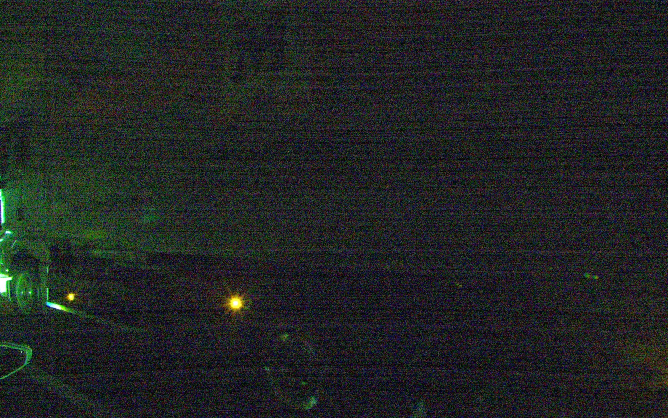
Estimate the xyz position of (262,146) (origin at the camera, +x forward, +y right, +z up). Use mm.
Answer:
(2218, -466, 430)

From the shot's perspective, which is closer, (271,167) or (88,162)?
(271,167)

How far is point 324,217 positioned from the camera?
209 cm

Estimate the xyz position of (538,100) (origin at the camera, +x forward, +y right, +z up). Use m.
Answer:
(1.52, 0.90, 0.49)

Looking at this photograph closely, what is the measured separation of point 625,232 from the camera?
1362mm

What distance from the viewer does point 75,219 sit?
379cm

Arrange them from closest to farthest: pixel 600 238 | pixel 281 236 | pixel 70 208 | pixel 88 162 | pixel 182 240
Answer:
pixel 600 238 < pixel 281 236 < pixel 182 240 < pixel 88 162 < pixel 70 208

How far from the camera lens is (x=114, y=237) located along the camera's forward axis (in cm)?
334

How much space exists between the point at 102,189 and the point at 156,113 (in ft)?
3.69

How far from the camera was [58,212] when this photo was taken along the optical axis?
408 cm

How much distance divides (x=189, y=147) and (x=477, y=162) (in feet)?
7.15

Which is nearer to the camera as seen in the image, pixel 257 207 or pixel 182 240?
pixel 257 207

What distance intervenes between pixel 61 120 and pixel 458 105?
4.53 m

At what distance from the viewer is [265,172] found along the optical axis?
2.18 metres

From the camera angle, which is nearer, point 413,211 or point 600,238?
point 600,238

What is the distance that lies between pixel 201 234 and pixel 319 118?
51.9 inches

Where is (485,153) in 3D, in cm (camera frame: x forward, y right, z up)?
(164, 73, 29)

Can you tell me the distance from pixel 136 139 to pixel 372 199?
96.8 inches

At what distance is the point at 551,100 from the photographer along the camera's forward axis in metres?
1.49

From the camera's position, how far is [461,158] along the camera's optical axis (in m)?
1.68

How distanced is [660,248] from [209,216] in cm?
257

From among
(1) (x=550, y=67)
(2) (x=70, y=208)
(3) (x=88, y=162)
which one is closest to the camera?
(1) (x=550, y=67)

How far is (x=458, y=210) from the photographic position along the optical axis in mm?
1670
